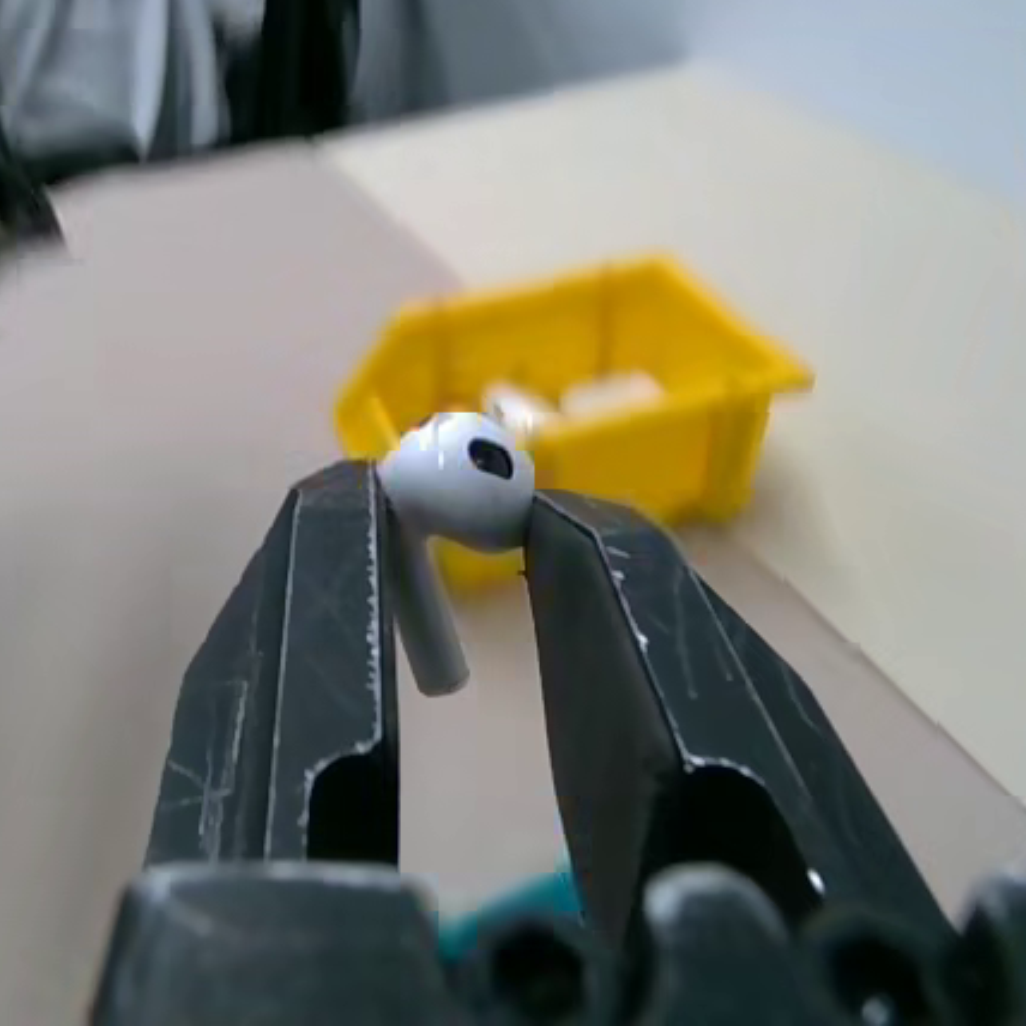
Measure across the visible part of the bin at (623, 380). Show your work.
Physical size ~ 16.2 cm
Opposite edges: (384, 330), (771, 412)
Size in the image = sqrt((771 - 384)**2 + (412 - 330)**2) = 396 px
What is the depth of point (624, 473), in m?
0.355
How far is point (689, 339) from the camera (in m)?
0.419
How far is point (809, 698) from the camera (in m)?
0.065
